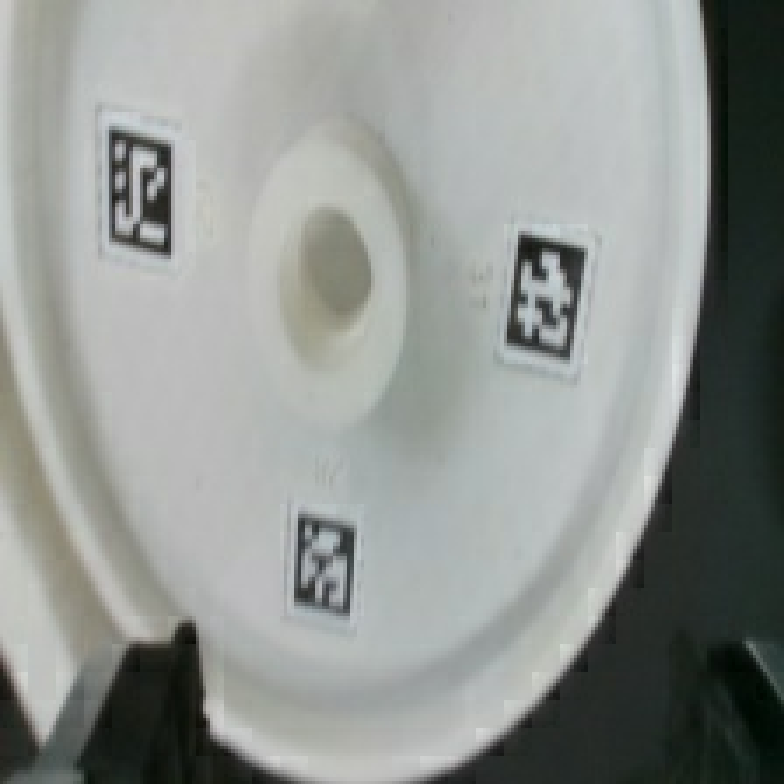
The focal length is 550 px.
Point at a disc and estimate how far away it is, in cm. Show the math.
Pixel: (348, 341)
Edges: (22, 392), (680, 392)
Apparent size = 680 − 22 = 658 px
Real size ≈ 20.4 cm
Depth = focal length × real size ÷ apparent size = 550 × 20.4 ÷ 658 = 17.1 cm
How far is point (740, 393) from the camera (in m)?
0.18
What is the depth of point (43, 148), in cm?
17.0
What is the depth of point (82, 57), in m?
0.16
